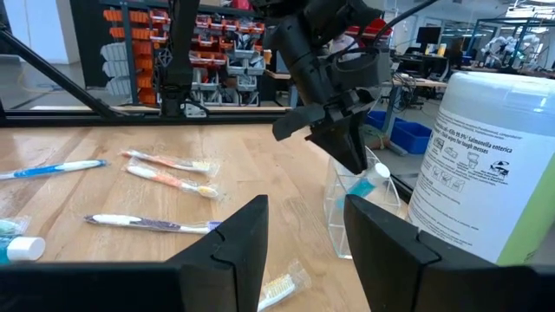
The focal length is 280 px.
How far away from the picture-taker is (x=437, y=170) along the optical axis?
0.803 ft

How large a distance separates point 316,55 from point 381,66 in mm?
74

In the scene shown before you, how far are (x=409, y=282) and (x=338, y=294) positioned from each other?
0.24 meters

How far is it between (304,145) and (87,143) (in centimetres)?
45.2

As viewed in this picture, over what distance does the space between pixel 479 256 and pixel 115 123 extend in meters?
0.72

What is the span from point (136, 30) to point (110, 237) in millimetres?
2517

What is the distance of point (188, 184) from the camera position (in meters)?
0.43

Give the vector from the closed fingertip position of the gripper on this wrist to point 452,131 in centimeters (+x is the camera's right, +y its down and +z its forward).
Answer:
(13.4, -4.0, 12.2)

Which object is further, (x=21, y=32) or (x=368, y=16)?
(x=21, y=32)

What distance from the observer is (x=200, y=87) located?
2237mm

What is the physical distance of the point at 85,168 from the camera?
0.46 m

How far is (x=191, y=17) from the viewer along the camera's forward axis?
0.57m

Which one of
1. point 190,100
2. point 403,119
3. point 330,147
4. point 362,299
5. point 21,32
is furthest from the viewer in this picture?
point 21,32

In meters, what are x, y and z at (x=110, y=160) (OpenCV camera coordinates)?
(-0.297, 0.005, 0.492)

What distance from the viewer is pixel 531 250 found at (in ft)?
0.71

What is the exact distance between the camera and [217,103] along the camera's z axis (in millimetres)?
2300

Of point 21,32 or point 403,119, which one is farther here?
point 21,32

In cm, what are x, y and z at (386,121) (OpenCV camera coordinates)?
(119.0, -39.8, 309.0)

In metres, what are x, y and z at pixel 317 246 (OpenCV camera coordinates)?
(0.047, 0.107, 0.336)

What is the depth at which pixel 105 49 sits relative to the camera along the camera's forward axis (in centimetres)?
240.8

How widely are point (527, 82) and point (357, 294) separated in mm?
229

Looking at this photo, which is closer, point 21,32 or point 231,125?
point 231,125

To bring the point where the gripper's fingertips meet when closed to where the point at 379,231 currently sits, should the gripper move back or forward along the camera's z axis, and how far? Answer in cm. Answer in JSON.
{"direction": "back", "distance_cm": 3.4}

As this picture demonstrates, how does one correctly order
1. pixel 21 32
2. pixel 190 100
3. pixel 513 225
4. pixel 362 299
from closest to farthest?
pixel 513 225
pixel 362 299
pixel 190 100
pixel 21 32

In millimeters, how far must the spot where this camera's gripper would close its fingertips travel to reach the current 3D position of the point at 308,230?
267

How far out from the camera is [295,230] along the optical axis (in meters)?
0.36

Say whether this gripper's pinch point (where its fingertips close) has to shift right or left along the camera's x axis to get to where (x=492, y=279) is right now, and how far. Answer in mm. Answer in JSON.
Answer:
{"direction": "right", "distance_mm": 21}
